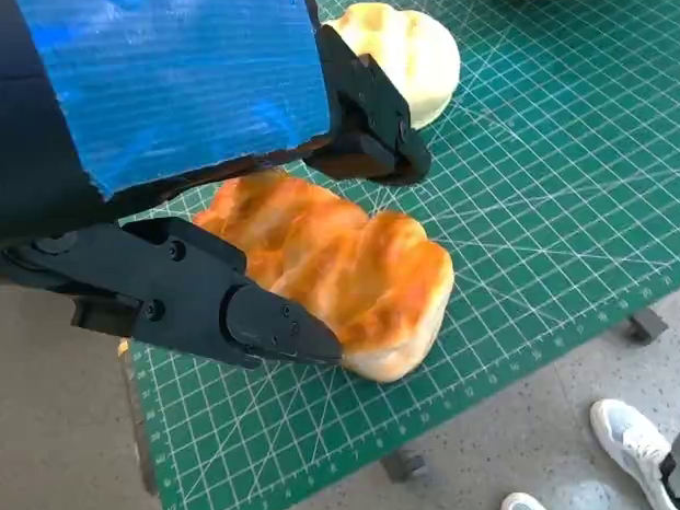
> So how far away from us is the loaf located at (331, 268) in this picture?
Somewhere near 0.143 meters.
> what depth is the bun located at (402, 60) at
0.200 meters or so.
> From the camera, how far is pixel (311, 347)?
The depth is 0.113 meters.
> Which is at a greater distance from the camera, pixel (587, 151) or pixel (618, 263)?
I'd go with pixel (587, 151).
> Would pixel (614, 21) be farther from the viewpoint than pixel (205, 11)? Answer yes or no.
yes
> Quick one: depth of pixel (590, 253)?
It's 0.179 meters away.
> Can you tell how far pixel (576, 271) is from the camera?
Somewhere near 0.176 meters.
